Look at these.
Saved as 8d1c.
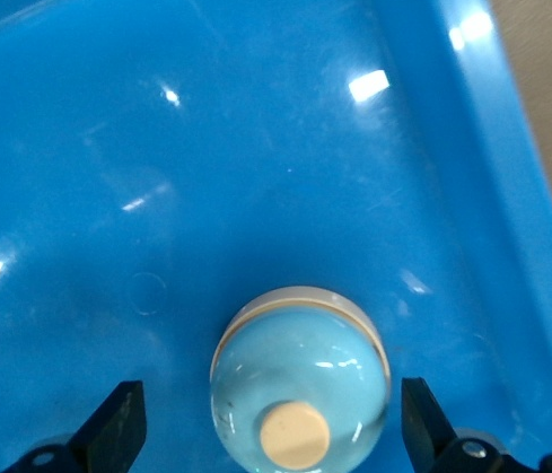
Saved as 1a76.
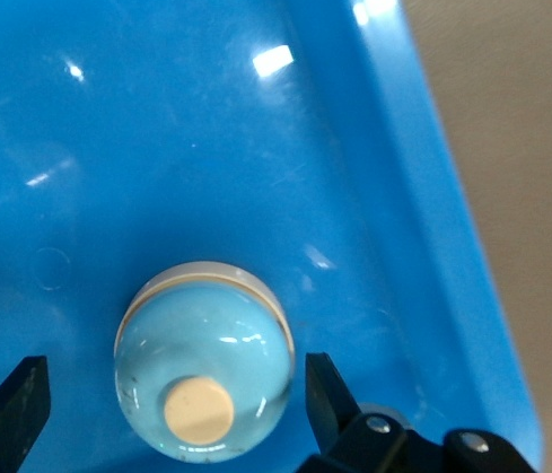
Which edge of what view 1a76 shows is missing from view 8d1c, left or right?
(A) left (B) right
(B) right
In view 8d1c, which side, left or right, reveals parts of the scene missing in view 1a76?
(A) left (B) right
(A) left
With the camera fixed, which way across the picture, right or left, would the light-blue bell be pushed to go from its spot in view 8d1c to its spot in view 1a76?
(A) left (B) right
(A) left
